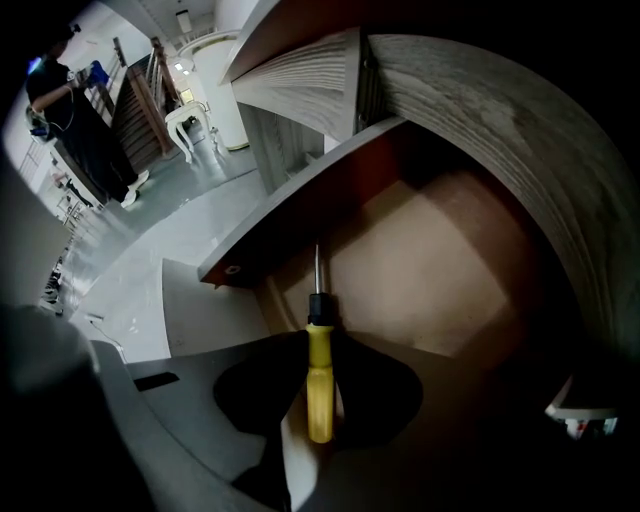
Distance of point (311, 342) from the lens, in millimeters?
I'd estimate 99 millimeters.
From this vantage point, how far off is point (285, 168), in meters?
The depth is 0.659 meters.
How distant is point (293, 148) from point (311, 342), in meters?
Close to 0.756 meters.
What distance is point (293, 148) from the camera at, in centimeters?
It's 59.3 centimeters away.
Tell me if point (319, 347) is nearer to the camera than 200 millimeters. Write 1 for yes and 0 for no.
1
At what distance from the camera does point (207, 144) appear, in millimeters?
It's roughly 938 millimeters from the lens.
